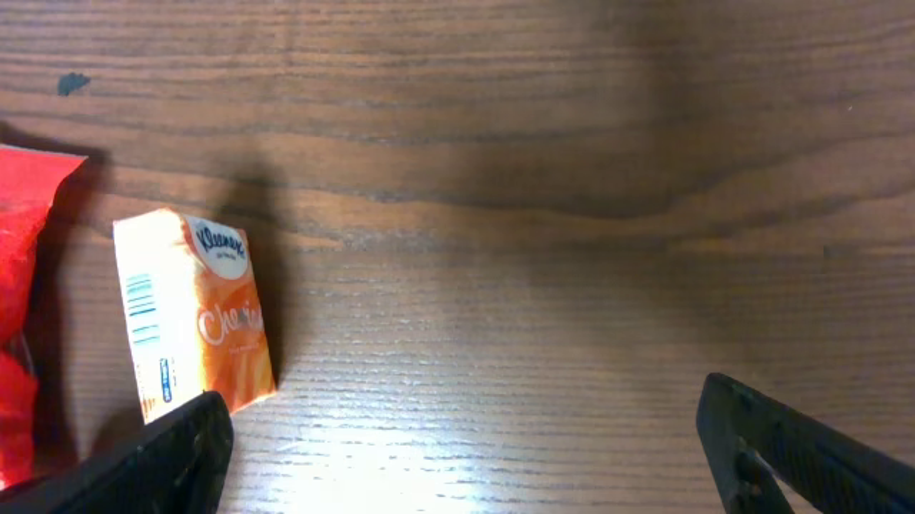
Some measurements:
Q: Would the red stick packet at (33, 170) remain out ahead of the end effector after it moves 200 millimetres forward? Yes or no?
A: No.
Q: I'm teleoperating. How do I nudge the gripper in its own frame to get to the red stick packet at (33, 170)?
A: Left 17.7 centimetres, up 2.3 centimetres and forward 11.8 centimetres.
